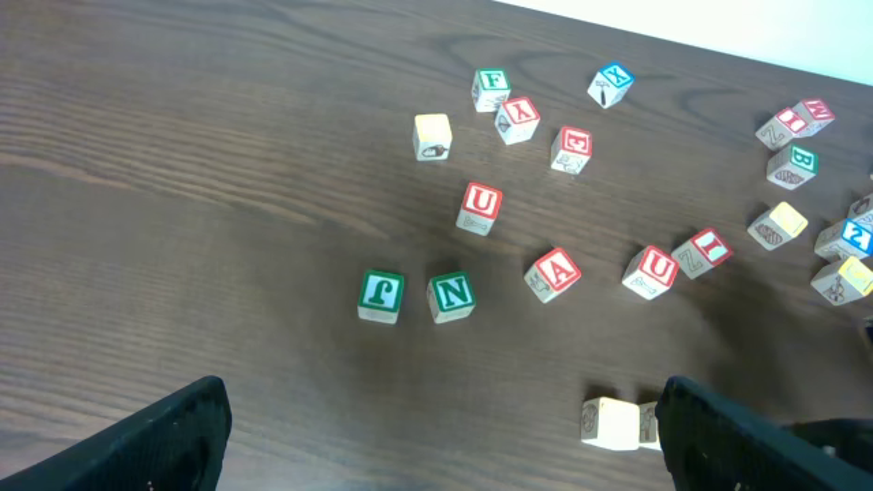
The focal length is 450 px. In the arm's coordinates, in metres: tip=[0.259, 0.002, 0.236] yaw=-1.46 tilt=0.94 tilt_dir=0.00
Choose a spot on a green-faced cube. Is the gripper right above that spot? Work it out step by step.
Green-faced cube: at (379, 299)
Where the gripper would land: (386, 451)
Gap right in the image: about -0.013 m
Gap up in the image: about 0.101 m
Image right, in the arm's axes = (cos(yaw), sin(yaw)) = (cos(-1.46), sin(-1.46)) = (0.111, -0.994)
Image up, in the arm's axes = (-sin(yaw), cos(yaw)) = (0.994, 0.111)
Move = gap right * image right + gap up * image up = -0.013 * (0.111, -0.994) + 0.101 * (0.994, 0.111) = (0.099, 0.024) m
New position = tip + move = (0.259, 0.002) + (0.099, 0.024) = (0.358, 0.026) m
Length of the move = sqrt(0.099^2 + 0.024^2) = 0.102 m
Lined up (within 0.02 m)? 0.102 >= 0.02, so no
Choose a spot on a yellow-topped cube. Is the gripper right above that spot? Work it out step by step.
Yellow-topped cube: at (431, 134)
Where the gripper would land: (386, 451)
Gap right in the image: about 0.023 m
Gap up in the image: about 0.260 m
Image right, in the arm's axes = (cos(yaw), sin(yaw)) = (cos(-1.46), sin(-1.46)) = (0.111, -0.994)
Image up, in the arm's axes = (-sin(yaw), cos(yaw)) = (0.994, 0.111)
Move = gap right * image right + gap up * image up = 0.023 * (0.111, -0.994) + 0.260 * (0.994, 0.111) = (0.261, 0.006) m
New position = tip + move = (0.259, 0.002) + (0.261, 0.006) = (0.520, 0.008) m
Length of the move = sqrt(0.261^2 + 0.006^2) = 0.261 m
Lined up (within 0.02 m)? 0.261 >= 0.02, so no
